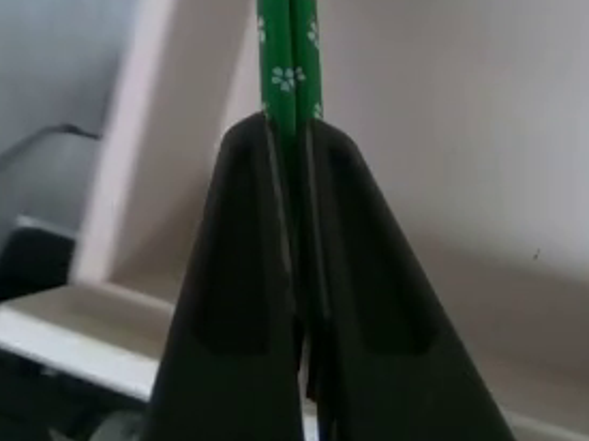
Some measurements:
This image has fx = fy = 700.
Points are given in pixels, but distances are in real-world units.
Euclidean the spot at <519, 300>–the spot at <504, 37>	7 inches
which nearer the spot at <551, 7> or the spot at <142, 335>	the spot at <142, 335>
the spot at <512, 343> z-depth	18 inches
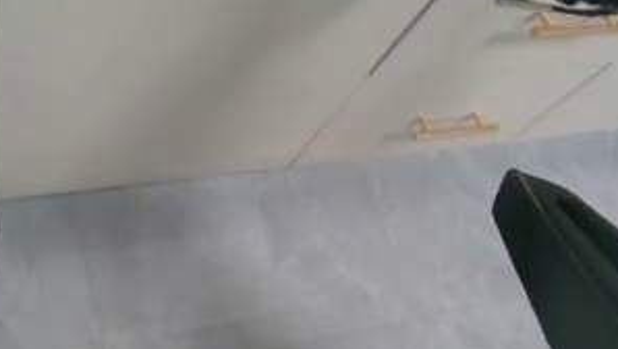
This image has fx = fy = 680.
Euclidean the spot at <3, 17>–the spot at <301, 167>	22 inches
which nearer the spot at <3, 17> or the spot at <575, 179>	the spot at <3, 17>
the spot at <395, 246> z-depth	43 inches
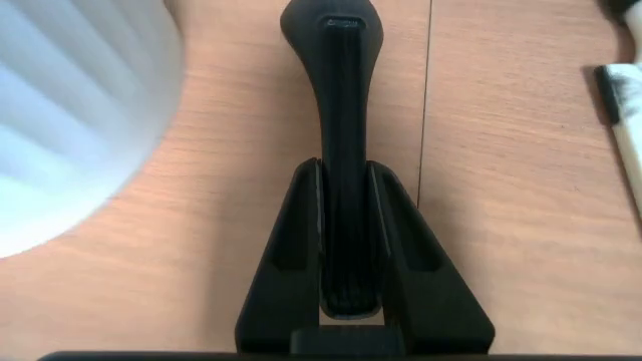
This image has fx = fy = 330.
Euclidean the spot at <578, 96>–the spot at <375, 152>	5 inches
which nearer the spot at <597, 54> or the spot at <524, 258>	the spot at <524, 258>
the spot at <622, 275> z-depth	5 inches
